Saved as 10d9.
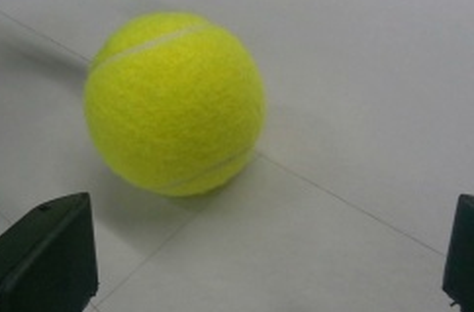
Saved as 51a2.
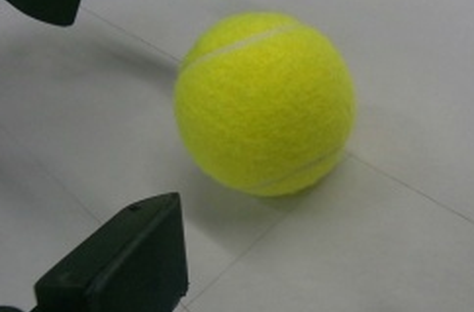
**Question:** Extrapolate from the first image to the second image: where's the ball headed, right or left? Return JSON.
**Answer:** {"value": "right"}

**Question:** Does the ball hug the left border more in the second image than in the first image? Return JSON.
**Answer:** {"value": "no"}

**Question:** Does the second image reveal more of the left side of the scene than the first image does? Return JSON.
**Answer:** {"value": "yes"}

